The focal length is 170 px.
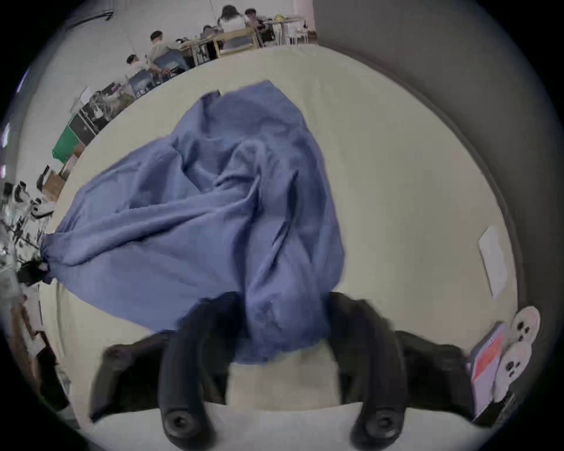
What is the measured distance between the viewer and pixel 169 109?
283 mm

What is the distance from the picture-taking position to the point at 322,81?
0.239m

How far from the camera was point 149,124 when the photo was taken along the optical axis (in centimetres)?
27.5

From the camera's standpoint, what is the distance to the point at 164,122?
25.9 cm

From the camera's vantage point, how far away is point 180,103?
0.284 m

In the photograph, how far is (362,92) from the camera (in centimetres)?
22.4

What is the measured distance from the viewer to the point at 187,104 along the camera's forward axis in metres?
0.271
